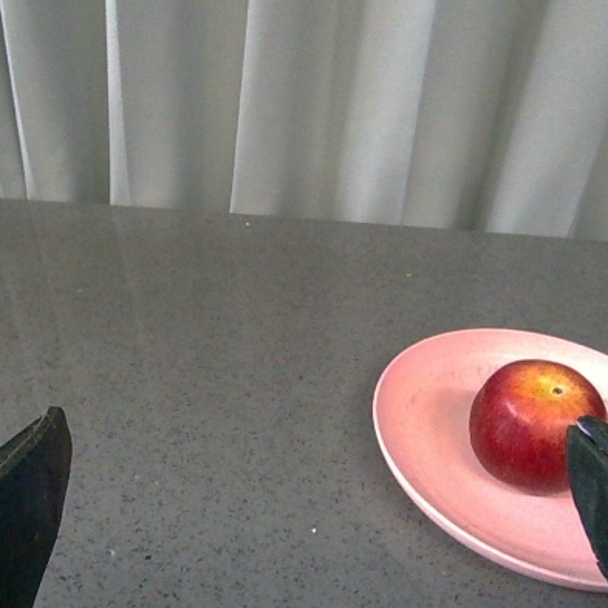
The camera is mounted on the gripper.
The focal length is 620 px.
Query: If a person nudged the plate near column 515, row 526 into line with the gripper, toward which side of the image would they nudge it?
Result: left
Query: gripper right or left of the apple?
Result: left
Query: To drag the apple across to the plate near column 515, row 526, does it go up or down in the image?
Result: down
